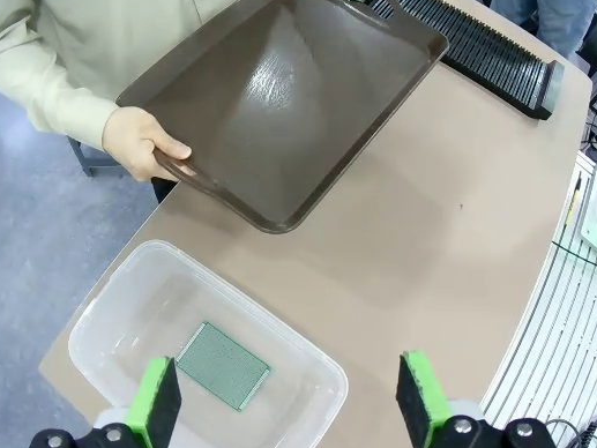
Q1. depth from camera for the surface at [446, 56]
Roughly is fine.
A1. Its depth is about 0.77 metres.

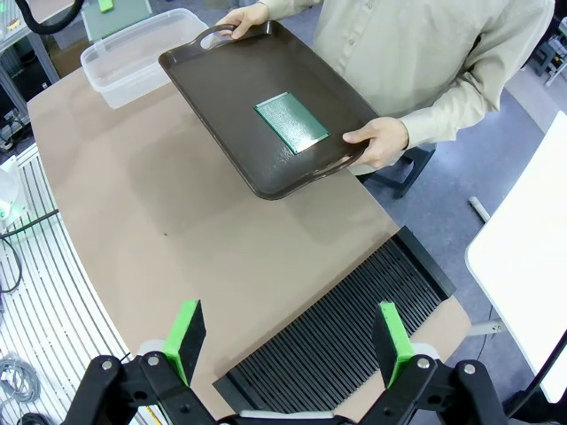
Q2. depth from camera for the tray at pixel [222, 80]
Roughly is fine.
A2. Its depth is about 0.56 metres.

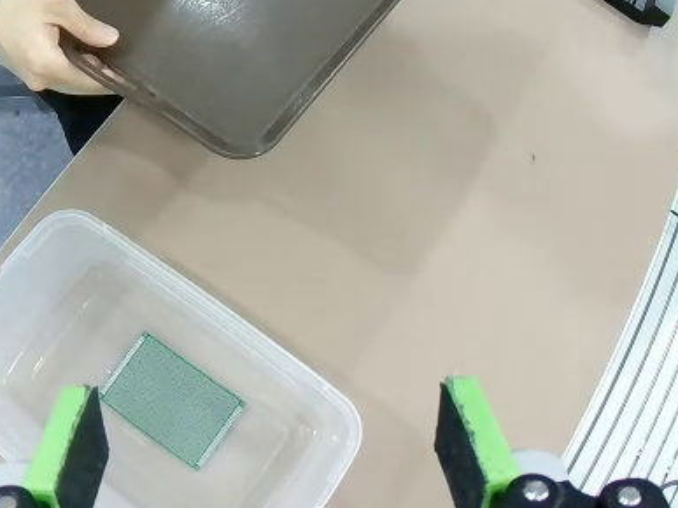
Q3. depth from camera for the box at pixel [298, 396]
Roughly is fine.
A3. Its depth is about 0.55 metres.

